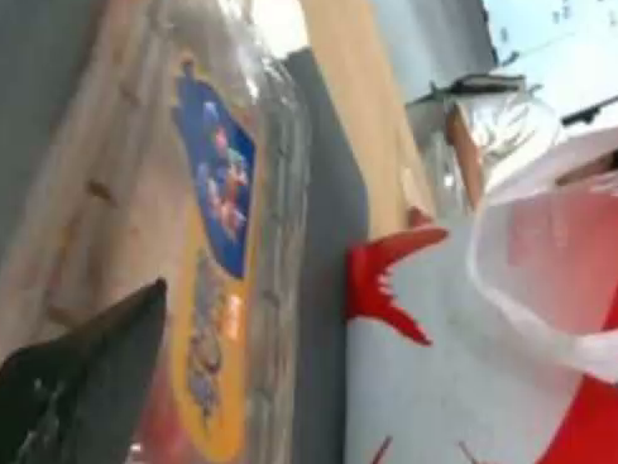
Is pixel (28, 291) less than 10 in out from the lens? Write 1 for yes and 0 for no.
1
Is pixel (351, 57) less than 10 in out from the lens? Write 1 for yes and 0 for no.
0
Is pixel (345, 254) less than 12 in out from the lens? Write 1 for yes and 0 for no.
0
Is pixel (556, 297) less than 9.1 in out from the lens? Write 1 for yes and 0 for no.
0
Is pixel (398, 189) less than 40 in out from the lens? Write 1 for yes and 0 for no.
1
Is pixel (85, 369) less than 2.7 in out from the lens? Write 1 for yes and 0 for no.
0
